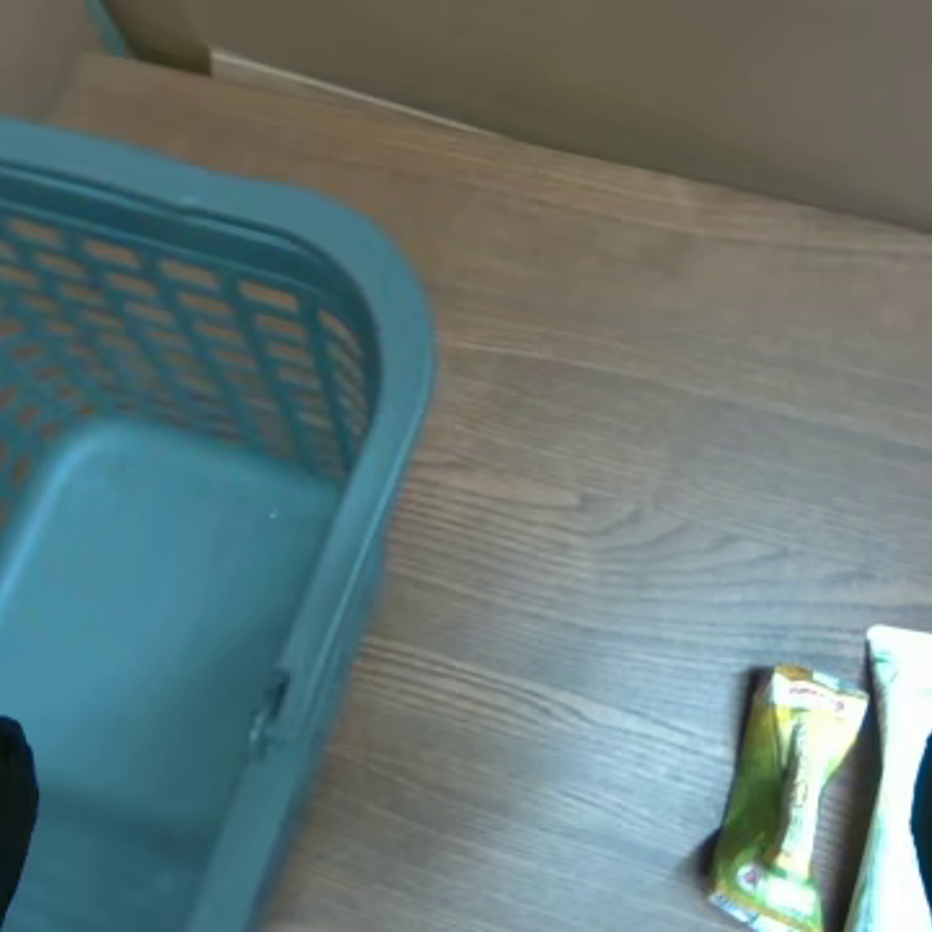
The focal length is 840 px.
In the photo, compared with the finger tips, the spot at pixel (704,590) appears higher.
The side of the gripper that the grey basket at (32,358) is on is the left.
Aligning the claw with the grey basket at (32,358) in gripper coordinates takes 0.236 m to the left and 0.076 m down.
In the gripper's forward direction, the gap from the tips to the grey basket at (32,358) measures 0.368 m.
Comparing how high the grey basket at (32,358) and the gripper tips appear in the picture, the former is higher.
